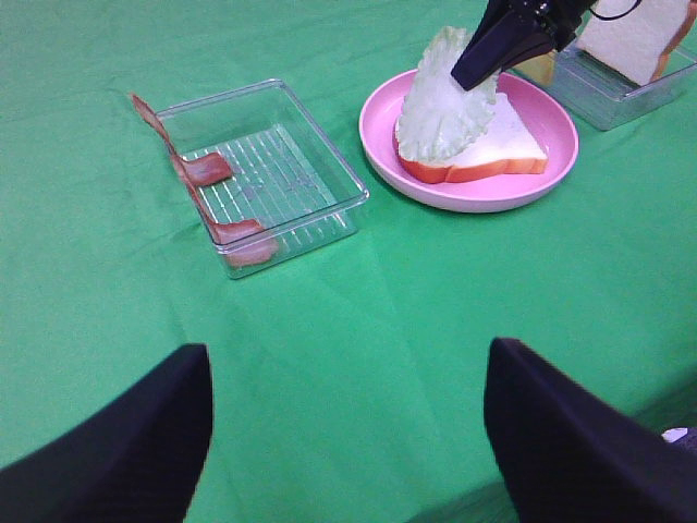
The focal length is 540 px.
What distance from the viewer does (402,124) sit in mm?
520

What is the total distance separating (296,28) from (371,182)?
0.999 feet

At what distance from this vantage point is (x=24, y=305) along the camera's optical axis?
16.69 inches

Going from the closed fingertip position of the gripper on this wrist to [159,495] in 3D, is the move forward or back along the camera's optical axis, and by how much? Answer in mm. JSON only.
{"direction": "back", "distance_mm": 30}

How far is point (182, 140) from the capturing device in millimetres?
537

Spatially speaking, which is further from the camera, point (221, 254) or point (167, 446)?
point (221, 254)

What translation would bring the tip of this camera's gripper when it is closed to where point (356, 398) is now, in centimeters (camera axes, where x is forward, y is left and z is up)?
(25.6, -0.7, -8.1)

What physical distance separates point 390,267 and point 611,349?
17.7 centimetres

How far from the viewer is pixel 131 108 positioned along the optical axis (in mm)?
592

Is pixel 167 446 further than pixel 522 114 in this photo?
No

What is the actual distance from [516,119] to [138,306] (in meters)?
0.395

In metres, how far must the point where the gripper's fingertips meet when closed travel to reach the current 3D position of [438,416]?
0.272

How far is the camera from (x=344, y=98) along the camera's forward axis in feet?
1.998

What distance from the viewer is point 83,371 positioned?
38.9cm

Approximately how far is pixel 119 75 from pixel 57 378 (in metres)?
0.386

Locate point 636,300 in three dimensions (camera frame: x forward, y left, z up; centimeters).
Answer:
(43.4, -23.2, -5.0)

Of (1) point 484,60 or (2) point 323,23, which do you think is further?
(2) point 323,23

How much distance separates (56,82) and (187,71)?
0.485 feet

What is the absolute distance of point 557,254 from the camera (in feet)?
1.520

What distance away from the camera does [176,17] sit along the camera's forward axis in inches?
28.56

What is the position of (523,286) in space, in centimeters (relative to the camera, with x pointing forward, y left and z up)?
(44.2, -14.5, -4.0)

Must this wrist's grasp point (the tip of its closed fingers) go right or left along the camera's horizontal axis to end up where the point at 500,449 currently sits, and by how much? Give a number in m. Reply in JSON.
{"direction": "right", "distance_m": 0.032}

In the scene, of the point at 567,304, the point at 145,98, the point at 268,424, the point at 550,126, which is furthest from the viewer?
the point at 145,98

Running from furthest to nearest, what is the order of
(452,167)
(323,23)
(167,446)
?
(323,23), (452,167), (167,446)

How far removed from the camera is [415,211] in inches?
19.45

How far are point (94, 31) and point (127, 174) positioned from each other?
29.4 centimetres

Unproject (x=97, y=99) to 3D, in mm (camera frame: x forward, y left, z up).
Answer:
(602, 277, 153)
